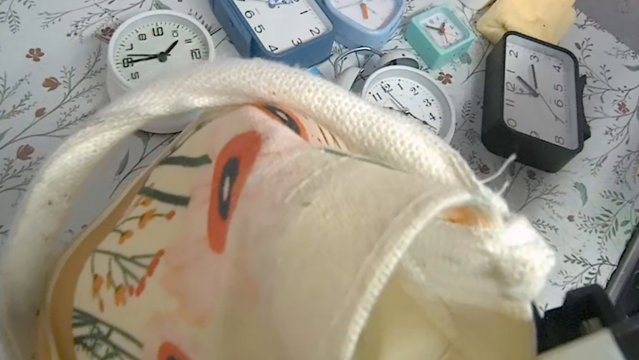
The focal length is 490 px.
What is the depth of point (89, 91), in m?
0.491
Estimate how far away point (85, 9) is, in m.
0.538
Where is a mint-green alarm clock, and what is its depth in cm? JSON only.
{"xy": [441, 36], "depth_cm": 59.2}
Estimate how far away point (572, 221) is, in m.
0.521
